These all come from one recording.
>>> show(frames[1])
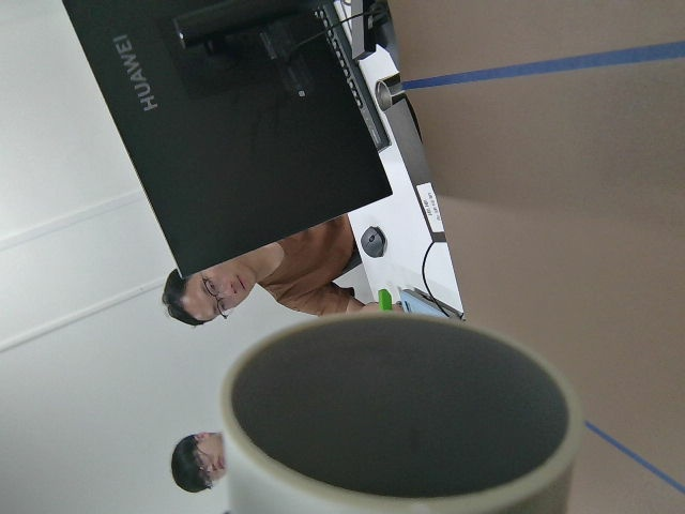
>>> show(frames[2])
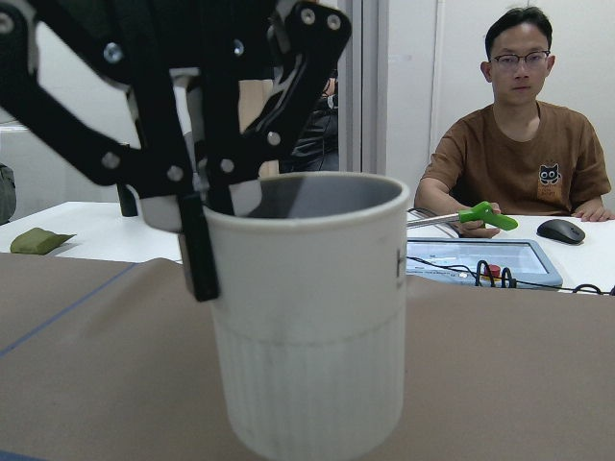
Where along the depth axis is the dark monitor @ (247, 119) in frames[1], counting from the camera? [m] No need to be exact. 0.66
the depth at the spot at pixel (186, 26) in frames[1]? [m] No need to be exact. 0.58
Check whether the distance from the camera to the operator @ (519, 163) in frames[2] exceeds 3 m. No.
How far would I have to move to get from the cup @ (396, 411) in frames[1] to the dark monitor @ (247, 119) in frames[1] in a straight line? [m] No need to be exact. 0.57
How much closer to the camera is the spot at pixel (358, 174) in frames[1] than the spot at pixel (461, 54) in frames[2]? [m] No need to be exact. 1.56
